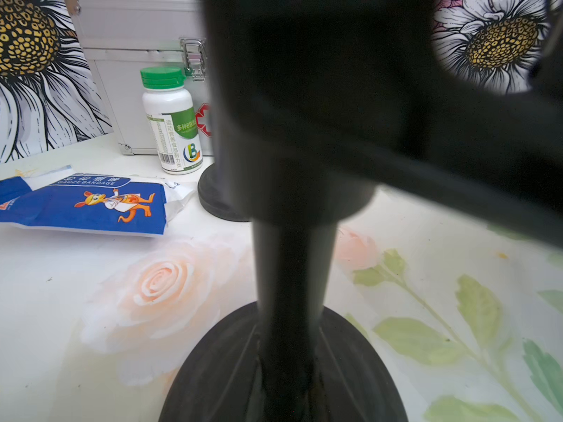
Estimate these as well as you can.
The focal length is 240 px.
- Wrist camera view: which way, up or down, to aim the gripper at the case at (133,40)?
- Up.
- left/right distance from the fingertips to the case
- 171 millimeters to the left.
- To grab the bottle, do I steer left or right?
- Left.
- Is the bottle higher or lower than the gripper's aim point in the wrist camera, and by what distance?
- 47 millimeters up.
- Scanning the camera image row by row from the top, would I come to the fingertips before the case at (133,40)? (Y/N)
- N.
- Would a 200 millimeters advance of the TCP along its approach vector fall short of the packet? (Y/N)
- N.
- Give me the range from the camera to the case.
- 260 millimeters.
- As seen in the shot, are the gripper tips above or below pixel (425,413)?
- Above.
